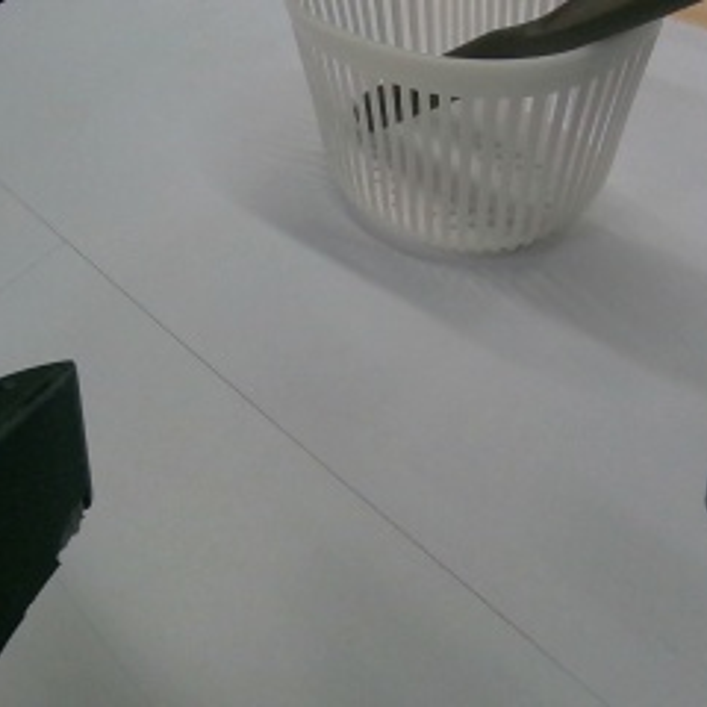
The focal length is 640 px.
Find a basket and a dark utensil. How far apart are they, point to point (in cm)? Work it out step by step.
Basket: at (469, 142), depth ≈ 21.6 cm
Dark utensil: at (502, 45), depth ≈ 22.2 cm
Offset across the image ≈ 3.8 cm
Depth offset = 22.2 - 21.6 = 0.6 cm
Straight-line distance = √(offset across the image² + depth offset²) = √(3.8² + 0.6²) = 3.8 cm
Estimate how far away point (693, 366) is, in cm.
22.9
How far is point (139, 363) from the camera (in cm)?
26.6
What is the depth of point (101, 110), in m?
0.367
